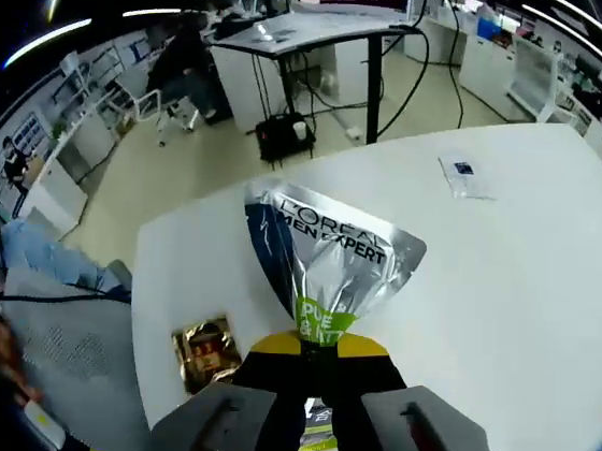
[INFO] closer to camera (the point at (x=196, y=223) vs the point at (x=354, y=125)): the point at (x=196, y=223)
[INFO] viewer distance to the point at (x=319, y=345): 0.3 feet
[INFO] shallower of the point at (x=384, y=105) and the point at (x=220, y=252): the point at (x=220, y=252)
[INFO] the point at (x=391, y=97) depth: 5.5 feet
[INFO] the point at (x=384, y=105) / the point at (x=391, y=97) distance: 0.7 feet
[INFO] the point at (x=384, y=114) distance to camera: 5.0 feet
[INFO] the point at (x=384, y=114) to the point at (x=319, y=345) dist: 6.0 feet
